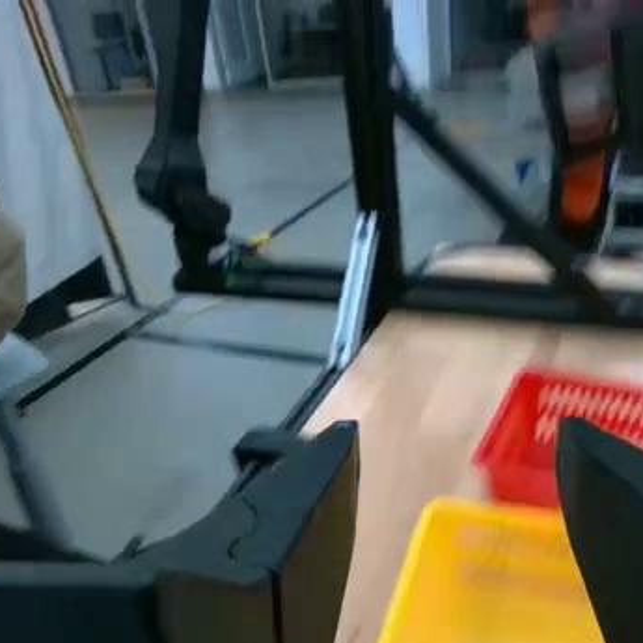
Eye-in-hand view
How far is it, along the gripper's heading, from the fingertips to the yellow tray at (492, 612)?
15.8 cm
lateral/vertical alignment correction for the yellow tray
right 4.2 cm and down 19.9 cm
